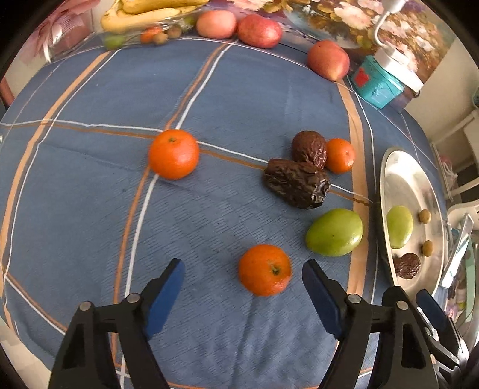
(1) Relative to the tangerine at (265, 269), where is the green fruit at (334, 232) along the camera's left/right, up/down and forward/back axes?
Options: 5 cm to the left, 2 cm down, 2 cm forward | 5 cm to the right, 2 cm down, 2 cm forward | 5 cm to the right, 2 cm up, 2 cm forward | 5 cm to the left, 2 cm up, 2 cm forward
Solution: 5 cm to the right, 2 cm up, 2 cm forward
(2) Is the tangerine at (265, 269) wider than what fits between fingers that open to 1 cm?
Options: No | Yes
Solution: Yes
